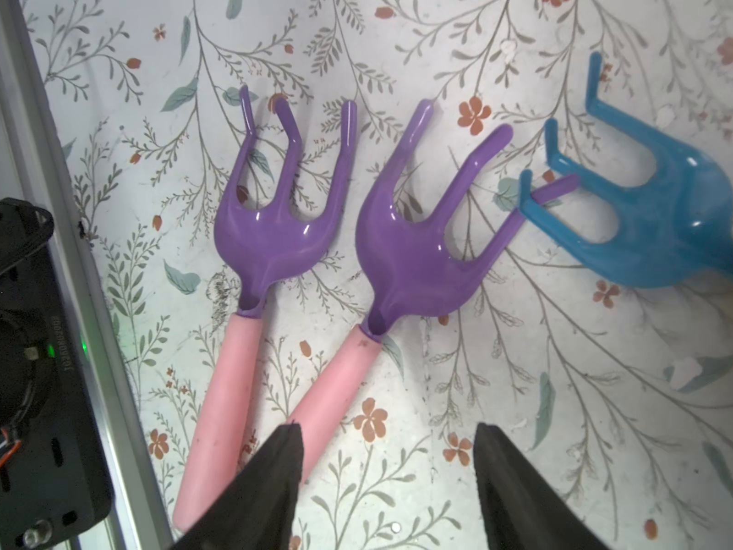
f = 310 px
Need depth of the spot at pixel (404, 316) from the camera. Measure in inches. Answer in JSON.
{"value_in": 6.5}
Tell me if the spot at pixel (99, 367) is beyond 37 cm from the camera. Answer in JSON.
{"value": false}
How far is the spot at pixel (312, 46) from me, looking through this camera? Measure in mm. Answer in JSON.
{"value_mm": 187}
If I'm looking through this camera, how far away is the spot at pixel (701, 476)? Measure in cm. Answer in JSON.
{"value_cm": 13.3}
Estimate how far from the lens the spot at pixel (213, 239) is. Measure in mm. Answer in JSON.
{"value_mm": 193}
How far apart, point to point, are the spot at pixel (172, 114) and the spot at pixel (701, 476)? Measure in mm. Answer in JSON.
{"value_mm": 343}
